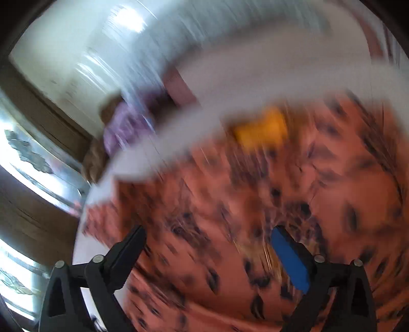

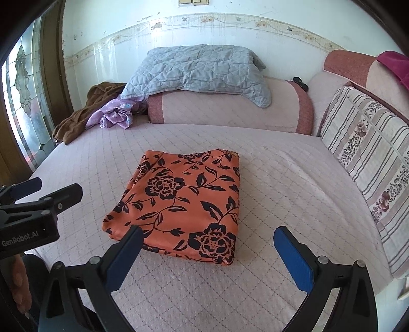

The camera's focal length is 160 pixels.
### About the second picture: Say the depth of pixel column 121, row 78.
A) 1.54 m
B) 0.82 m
B

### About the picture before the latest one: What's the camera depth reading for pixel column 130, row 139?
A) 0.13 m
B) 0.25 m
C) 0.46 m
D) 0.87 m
C

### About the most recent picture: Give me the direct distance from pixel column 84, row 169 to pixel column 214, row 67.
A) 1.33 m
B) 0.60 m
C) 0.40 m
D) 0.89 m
B

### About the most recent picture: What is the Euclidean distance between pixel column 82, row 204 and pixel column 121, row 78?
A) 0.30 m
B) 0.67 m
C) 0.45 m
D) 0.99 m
D

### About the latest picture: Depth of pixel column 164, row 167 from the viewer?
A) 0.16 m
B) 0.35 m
B

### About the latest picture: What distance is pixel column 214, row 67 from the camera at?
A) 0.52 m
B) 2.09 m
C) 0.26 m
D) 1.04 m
A

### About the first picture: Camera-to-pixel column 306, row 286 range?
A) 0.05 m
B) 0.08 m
A

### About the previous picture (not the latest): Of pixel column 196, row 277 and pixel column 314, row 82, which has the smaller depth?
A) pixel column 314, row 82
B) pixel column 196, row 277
B

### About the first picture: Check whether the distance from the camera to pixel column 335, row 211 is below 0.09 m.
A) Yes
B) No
B

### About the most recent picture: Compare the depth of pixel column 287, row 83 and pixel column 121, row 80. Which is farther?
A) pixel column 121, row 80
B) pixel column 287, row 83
A

